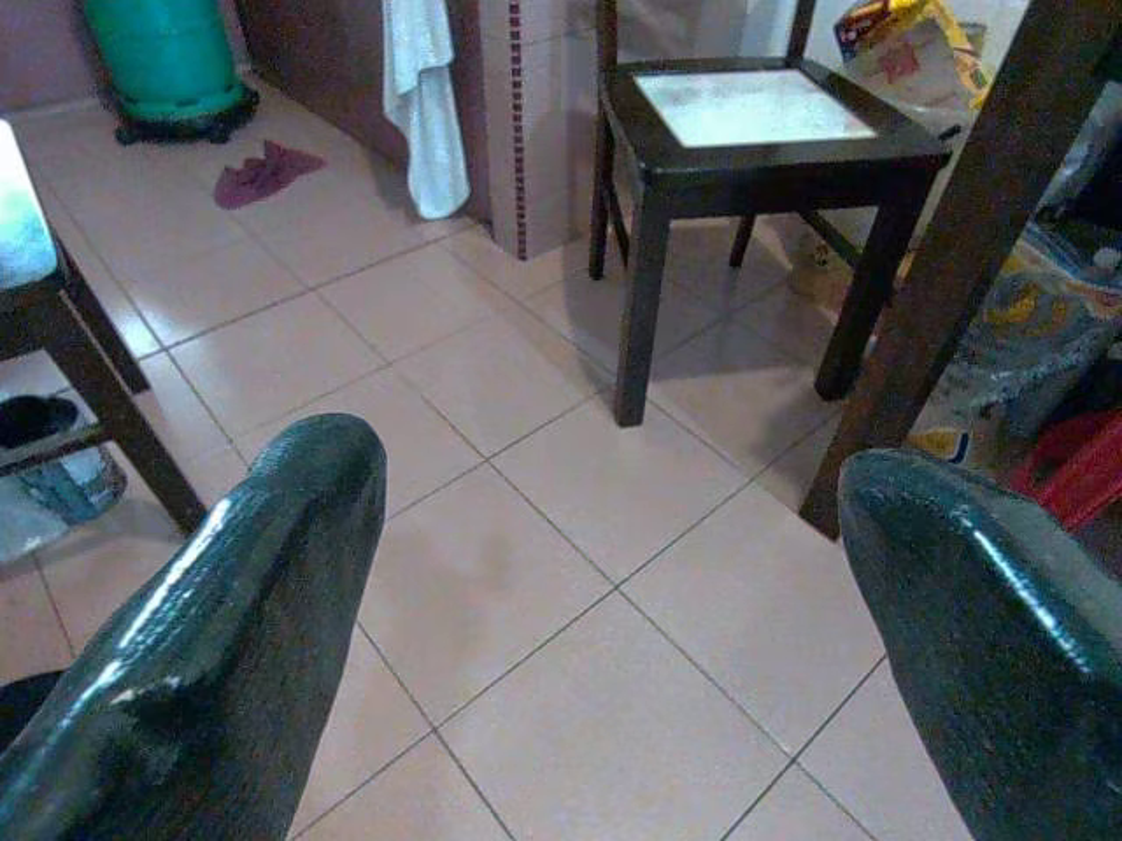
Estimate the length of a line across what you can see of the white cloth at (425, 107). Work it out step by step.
Physical size ~ 12.7 cm
Opposite edges: (386, 112), (454, 104)
Apparent size = sqrt((454 - 386)**2 + (112 - 104)**2) = 68 px
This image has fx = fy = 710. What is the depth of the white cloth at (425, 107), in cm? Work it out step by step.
Depth = focal length * physical size / apparent size = 710 * 12.7 / 68 = 132.6 cm
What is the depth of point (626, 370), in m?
1.022
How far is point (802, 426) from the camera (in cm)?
110.7
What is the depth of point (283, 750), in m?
0.070
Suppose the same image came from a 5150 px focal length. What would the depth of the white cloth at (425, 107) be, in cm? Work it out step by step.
Depth = focal length * physical size / apparent size = 5150 * 12.7 / 68 = 961.8 cm
